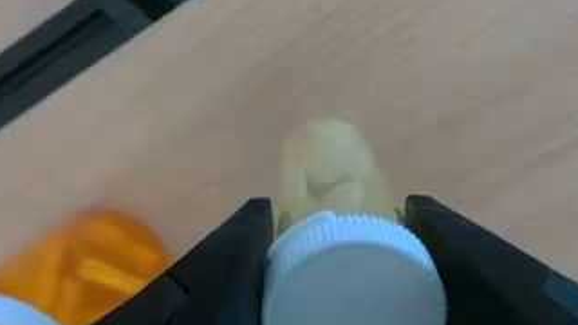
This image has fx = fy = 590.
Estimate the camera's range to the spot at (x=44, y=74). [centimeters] 18.4 centimeters
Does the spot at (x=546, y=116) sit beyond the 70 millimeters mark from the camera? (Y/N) Y
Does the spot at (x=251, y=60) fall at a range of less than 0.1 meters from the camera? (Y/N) N
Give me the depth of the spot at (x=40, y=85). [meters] 0.184 meters
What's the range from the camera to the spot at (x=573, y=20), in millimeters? 141 millimeters
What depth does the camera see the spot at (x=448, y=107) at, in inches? 5.8 inches
